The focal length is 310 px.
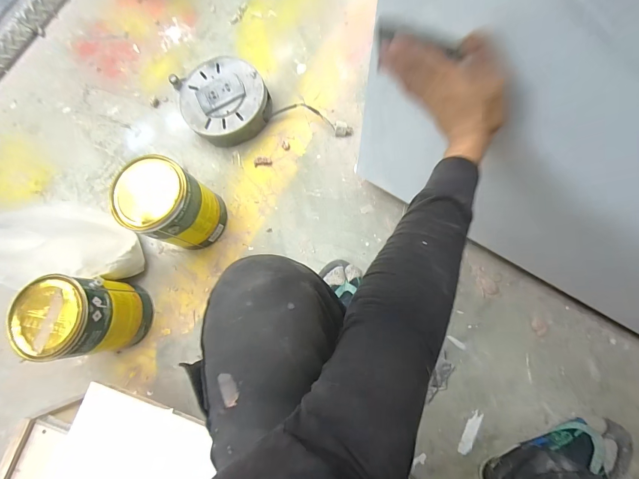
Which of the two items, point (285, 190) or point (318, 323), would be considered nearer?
point (318, 323)

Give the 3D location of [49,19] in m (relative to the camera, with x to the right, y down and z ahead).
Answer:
(-0.817, -0.667, 0.950)

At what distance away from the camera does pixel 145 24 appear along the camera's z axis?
3.031 feet

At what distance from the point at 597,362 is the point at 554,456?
0.764ft

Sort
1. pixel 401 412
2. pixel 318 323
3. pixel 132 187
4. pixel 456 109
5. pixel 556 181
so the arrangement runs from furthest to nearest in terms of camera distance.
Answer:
1. pixel 556 181
2. pixel 132 187
3. pixel 456 109
4. pixel 318 323
5. pixel 401 412

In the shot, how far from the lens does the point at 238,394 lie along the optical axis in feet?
0.855

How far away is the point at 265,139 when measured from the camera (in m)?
0.831

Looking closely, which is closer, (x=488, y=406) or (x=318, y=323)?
(x=318, y=323)

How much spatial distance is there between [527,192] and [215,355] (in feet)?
2.779

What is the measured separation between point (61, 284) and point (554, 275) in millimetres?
1075

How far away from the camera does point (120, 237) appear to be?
732 mm

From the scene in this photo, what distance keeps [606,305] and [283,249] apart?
2.392ft

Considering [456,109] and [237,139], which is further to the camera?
[237,139]

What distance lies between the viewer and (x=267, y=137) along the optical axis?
32.71 inches

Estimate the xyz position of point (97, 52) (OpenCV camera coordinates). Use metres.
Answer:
(-0.656, -0.552, 0.926)

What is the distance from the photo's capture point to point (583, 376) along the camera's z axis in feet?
2.110

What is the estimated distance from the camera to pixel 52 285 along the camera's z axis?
1.932 feet

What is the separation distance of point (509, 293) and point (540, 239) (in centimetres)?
20.2

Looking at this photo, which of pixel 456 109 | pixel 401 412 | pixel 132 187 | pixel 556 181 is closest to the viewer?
pixel 401 412

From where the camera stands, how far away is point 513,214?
830mm

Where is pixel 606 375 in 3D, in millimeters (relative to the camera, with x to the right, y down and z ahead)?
(585, 278, 639)

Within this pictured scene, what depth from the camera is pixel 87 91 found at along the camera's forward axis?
0.899 metres

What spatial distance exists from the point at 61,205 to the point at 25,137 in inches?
18.05
